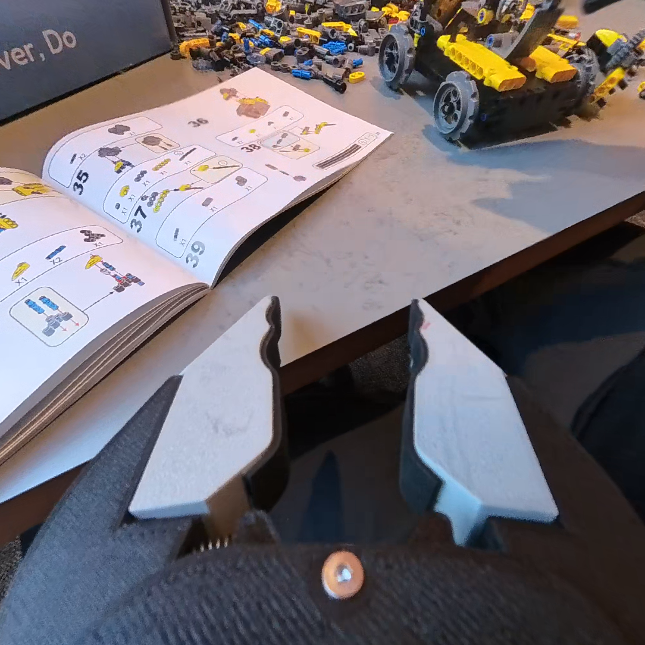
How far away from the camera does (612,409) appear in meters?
0.205

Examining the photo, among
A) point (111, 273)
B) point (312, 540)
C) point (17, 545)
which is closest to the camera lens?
point (111, 273)

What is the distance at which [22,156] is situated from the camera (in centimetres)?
22.2

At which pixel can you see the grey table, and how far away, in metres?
[380,232], 0.197 metres

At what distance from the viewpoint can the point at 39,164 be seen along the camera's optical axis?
0.714 ft

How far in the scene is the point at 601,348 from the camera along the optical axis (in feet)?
0.857

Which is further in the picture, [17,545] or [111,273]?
[17,545]

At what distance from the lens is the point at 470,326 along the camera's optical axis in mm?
310

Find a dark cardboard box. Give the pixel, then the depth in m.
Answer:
(45,40), 0.235 m

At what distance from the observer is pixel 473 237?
197 millimetres

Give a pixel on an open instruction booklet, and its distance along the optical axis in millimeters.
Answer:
[112,223], 186 millimeters

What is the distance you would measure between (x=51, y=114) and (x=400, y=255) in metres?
0.248

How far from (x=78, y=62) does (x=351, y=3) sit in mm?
249

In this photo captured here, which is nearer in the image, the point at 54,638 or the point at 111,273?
the point at 54,638

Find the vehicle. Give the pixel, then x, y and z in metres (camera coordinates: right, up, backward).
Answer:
[506,71], at (0.125, 0.167, -0.228)

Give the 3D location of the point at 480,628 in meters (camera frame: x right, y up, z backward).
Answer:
(0.021, -0.040, -0.042)

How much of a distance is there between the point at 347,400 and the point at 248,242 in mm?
128

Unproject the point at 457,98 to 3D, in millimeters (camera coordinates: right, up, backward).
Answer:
(92, 149, -230)

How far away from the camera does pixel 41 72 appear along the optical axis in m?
0.241

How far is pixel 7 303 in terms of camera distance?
140 millimetres

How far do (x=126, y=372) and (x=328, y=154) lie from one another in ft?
0.568
